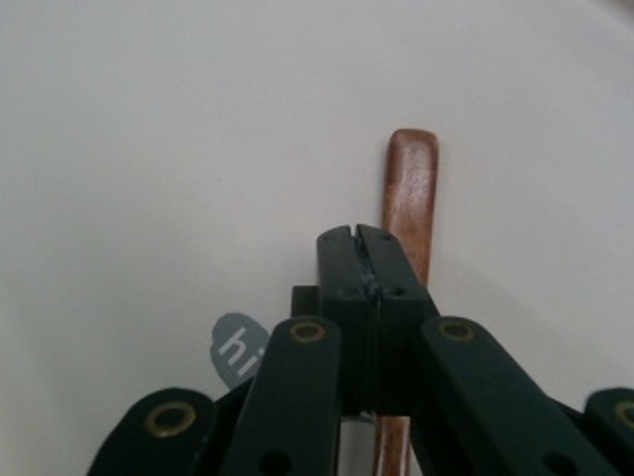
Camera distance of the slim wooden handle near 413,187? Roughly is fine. Approximately 138 mm
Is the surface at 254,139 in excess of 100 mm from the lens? Yep
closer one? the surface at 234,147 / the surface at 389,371 The surface at 389,371
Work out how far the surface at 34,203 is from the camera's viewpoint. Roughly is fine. Approximately 156 mm
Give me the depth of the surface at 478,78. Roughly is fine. Approximately 152 mm
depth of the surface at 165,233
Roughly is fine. Approximately 146 mm
